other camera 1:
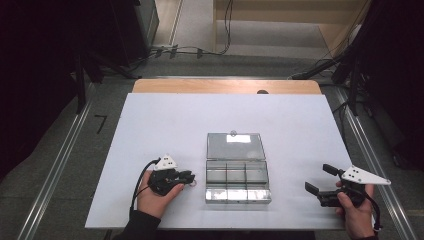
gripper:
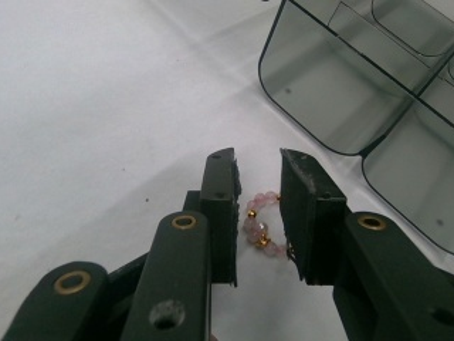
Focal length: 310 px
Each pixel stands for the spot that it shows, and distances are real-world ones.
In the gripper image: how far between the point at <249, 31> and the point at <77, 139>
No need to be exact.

about 11 cm

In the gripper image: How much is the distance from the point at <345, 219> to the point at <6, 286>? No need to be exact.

about 9 cm

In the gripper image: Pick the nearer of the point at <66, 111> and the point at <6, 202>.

the point at <6, 202>

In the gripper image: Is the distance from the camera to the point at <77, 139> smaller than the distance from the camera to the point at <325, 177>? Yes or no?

no

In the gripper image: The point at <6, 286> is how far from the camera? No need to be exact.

about 9 cm

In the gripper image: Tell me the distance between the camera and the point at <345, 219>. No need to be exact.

about 7 cm

